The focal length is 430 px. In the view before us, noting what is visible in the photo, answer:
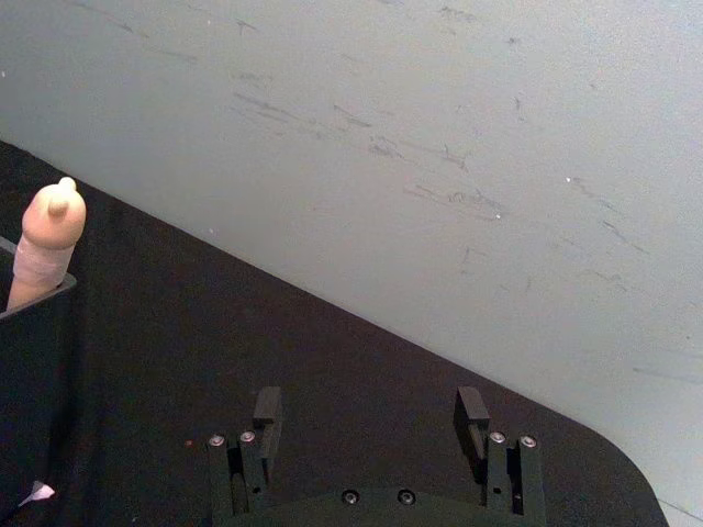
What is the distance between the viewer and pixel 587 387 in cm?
41.6

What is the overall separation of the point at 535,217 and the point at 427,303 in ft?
0.42

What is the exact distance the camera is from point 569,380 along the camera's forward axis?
0.42 metres

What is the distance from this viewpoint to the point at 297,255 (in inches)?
17.83

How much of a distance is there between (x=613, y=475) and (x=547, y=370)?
100 millimetres

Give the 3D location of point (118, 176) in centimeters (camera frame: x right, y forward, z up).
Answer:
(-25.8, 48.1, 9.8)

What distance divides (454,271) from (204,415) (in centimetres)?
25.1

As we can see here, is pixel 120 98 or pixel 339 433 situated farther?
pixel 120 98

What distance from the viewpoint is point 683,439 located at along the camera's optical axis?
40.8cm

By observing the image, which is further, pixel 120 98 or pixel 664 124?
pixel 120 98

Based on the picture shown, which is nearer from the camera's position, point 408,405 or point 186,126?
point 408,405

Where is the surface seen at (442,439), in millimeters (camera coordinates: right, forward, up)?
(73, 337, -138)

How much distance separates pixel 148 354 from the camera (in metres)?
0.31

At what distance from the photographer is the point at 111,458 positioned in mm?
242

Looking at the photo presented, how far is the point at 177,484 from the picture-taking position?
0.792 feet

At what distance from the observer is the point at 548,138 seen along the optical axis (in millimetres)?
349

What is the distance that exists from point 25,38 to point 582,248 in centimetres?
59.2

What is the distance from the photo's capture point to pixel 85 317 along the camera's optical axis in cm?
31.8

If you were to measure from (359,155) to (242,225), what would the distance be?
149 millimetres

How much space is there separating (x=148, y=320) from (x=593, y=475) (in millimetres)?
387

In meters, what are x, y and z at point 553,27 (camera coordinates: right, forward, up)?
(0.153, 0.321, 0.177)
